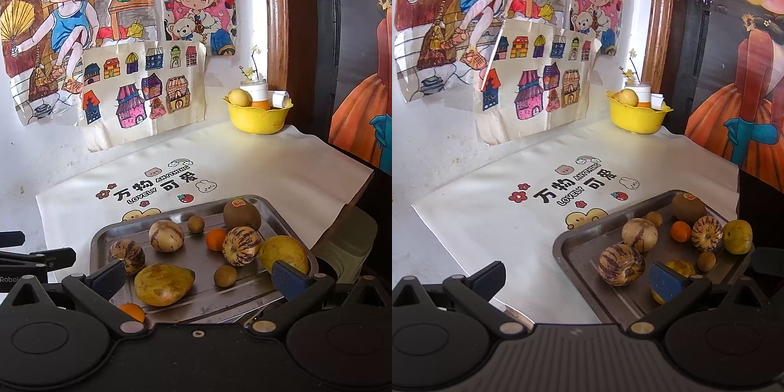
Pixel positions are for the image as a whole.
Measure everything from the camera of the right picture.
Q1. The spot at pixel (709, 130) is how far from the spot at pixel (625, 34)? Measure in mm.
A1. 542 mm.

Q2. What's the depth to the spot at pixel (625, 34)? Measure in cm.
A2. 62.6 cm.

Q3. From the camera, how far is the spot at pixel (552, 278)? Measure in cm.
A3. 25.5 cm.

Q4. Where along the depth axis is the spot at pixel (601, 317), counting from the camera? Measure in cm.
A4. 21.0 cm.

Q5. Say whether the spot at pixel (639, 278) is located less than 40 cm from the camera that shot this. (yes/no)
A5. Yes.

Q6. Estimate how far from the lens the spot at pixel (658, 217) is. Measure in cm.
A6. 34.0 cm.

